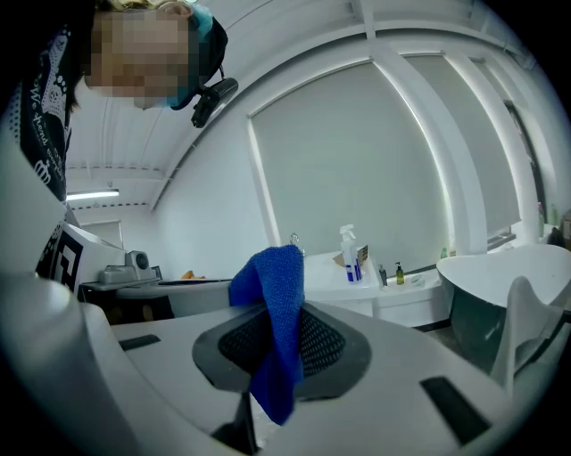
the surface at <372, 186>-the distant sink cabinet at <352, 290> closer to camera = the distant sink cabinet at <352, 290>
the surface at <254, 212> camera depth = 124.9 cm
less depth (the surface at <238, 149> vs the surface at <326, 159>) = the surface at <326, 159>
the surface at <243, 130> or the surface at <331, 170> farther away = the surface at <243, 130>
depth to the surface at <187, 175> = 185.1 cm
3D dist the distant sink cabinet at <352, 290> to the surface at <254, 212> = 105.2 cm
